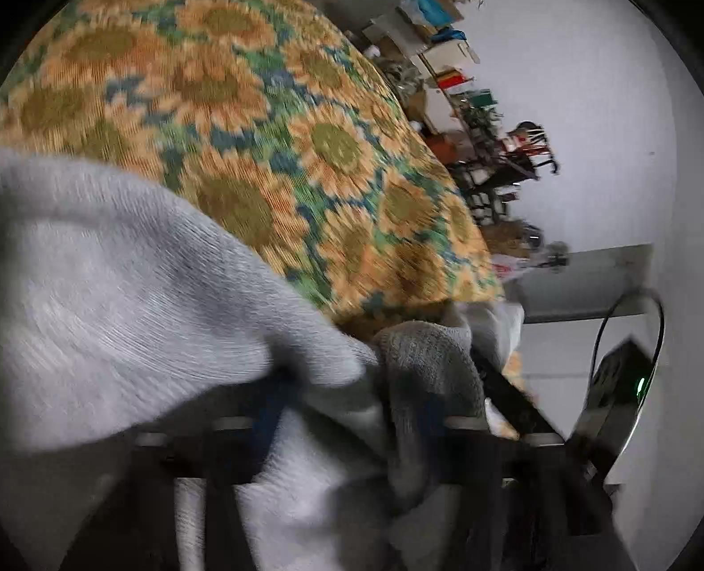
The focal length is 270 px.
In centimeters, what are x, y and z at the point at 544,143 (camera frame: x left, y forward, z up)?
(-139.3, 143.0, 105.2)

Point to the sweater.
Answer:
[130, 298]

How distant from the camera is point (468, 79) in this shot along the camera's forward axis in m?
1.458

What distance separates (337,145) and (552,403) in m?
3.526

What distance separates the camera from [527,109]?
155.3 cm

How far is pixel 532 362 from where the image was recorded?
285.4 centimetres

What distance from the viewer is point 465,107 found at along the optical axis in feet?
5.469

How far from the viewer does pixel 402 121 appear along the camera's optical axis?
0.317 metres

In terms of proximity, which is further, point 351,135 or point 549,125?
point 549,125

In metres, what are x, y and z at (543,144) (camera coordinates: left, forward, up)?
(-1.381, 1.436, 1.044)

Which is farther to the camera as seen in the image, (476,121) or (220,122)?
(476,121)

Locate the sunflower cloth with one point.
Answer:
(272, 142)

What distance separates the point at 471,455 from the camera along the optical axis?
6.0 centimetres

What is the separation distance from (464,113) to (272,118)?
2.180m

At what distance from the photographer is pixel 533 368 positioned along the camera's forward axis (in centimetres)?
279.8

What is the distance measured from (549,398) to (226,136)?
3613mm

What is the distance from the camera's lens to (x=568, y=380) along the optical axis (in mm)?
2369

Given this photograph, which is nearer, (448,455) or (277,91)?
(448,455)

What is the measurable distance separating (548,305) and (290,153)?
419.1cm
